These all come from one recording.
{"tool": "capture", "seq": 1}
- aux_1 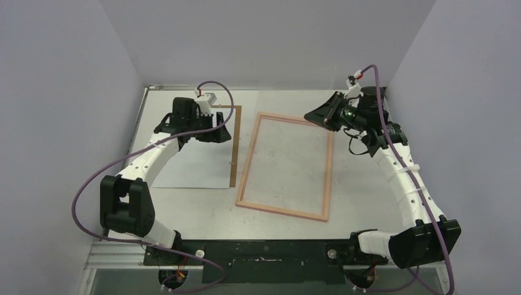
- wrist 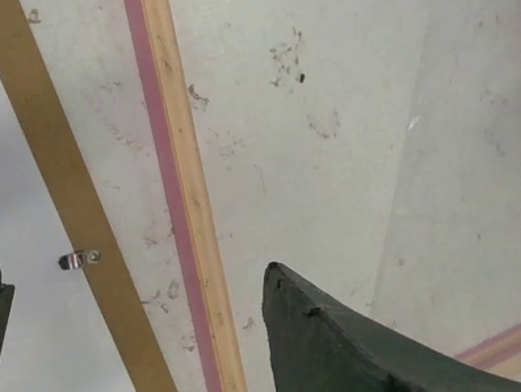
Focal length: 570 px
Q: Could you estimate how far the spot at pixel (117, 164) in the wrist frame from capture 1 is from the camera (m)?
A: 0.292 meters
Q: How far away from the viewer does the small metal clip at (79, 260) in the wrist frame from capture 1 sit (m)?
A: 0.279 meters
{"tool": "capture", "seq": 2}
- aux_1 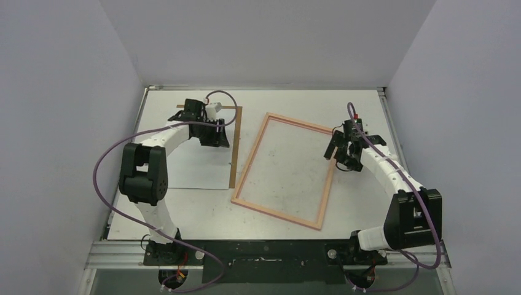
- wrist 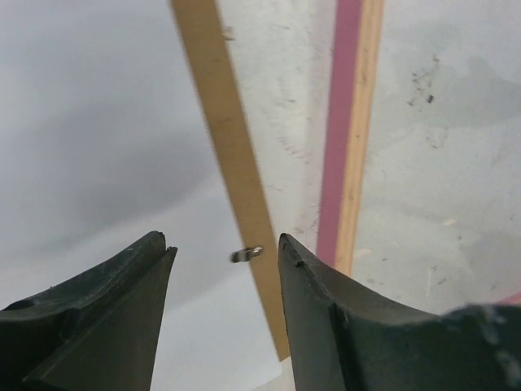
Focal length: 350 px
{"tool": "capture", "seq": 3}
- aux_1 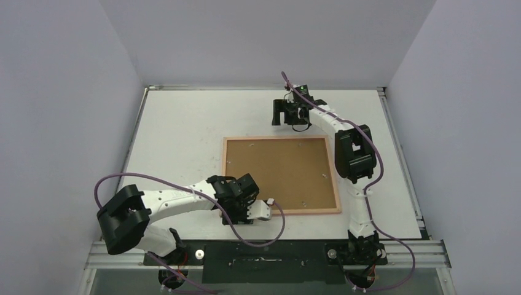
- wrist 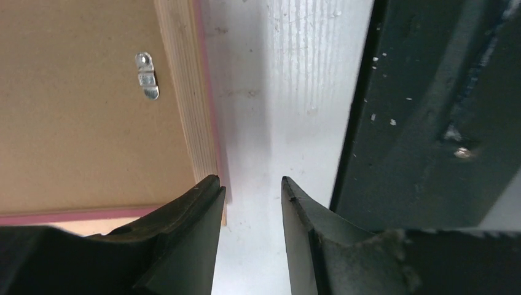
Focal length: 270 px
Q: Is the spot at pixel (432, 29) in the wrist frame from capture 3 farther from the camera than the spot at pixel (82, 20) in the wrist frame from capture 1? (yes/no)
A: no
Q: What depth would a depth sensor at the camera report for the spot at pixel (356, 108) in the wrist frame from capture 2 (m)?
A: 0.210 meters
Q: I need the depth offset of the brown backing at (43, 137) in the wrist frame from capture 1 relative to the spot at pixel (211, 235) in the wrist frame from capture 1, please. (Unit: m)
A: -0.057 meters
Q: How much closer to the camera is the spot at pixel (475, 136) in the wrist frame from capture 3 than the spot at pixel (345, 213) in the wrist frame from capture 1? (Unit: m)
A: 0.207 meters
